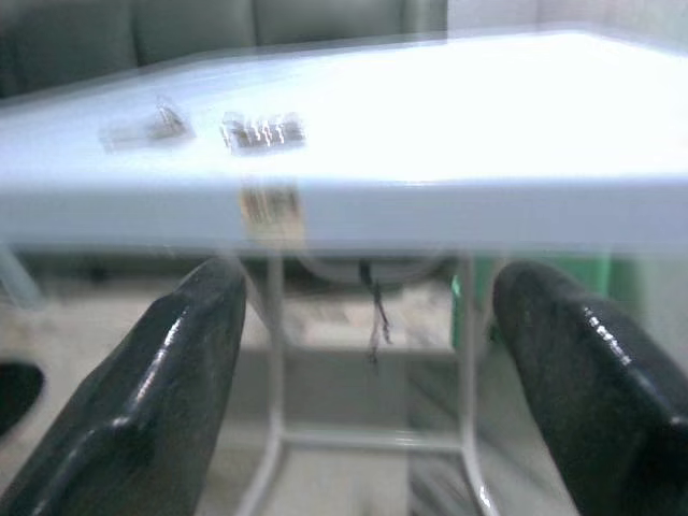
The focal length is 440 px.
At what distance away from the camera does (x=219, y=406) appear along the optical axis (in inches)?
3.15

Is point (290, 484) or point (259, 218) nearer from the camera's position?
point (259, 218)

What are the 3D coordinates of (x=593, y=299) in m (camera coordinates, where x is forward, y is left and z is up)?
(0.072, -0.042, -0.008)

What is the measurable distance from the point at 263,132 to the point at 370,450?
2.724 feet

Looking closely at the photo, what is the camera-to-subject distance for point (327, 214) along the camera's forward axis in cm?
21.5

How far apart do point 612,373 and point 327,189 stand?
0.159m

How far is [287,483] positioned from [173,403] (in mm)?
922

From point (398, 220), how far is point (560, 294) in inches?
5.33

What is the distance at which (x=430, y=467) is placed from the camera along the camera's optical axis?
2.894 feet

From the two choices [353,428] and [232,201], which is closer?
[232,201]

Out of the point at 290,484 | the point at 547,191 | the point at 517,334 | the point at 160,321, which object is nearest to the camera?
the point at 160,321

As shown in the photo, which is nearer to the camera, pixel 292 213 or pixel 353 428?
pixel 292 213

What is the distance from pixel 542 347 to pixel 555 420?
0.013 metres

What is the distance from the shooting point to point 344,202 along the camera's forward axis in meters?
0.209

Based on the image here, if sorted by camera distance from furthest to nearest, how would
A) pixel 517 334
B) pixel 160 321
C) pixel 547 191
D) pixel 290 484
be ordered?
pixel 290 484
pixel 547 191
pixel 517 334
pixel 160 321

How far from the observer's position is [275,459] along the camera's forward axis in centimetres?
90.9

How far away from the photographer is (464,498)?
82.5cm

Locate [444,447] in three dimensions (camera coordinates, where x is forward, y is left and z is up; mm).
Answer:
(821, -196, -371)

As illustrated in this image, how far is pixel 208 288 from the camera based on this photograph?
8.0 centimetres

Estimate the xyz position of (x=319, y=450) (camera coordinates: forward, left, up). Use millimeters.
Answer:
(928, 44, -425)

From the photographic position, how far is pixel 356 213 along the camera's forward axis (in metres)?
0.211

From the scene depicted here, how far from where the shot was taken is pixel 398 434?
0.917m

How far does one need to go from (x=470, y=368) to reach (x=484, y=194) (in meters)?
0.613
